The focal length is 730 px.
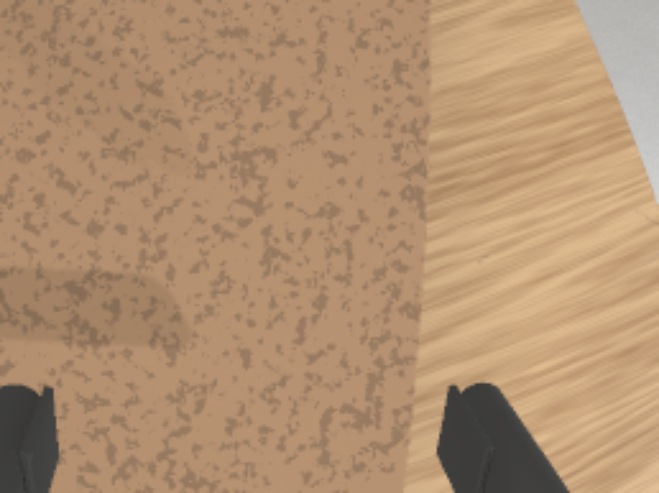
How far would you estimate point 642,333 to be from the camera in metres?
0.203

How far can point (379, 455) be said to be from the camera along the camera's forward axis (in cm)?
17.2

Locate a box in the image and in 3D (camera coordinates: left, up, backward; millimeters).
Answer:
(83, 213), at (60, 8, -170)

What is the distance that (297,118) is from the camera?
0.178m

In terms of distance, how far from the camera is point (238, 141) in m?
0.176

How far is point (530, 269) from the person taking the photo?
0.201m

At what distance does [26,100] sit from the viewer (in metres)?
0.171

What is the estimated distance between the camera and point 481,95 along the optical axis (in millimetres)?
205
